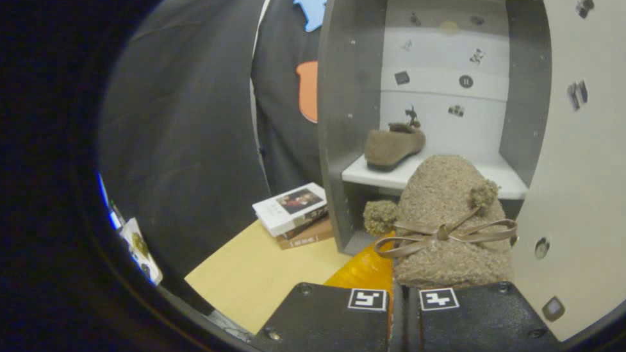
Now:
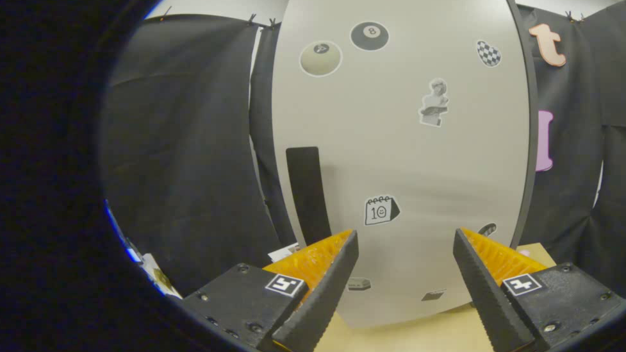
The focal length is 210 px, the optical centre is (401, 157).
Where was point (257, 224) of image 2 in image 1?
[248, 174]
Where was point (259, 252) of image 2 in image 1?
[246, 202]
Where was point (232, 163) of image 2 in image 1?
[228, 108]
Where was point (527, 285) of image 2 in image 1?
on the gripper
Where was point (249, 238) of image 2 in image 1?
[238, 189]
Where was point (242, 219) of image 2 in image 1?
[232, 169]
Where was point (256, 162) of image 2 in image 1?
[254, 108]
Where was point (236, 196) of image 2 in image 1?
[228, 143]
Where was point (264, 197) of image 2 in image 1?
[258, 146]
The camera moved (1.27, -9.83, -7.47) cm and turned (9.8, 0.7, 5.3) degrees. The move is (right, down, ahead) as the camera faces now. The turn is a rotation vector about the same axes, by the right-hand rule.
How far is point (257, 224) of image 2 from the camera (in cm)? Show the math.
In image 1: (248, 174)
Lens distortion: too large to triangulate
Estimated depth: about 88.1 cm
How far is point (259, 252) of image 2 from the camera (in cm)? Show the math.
In image 1: (246, 202)
Lens distortion: too large to triangulate
Estimated depth: about 84.5 cm
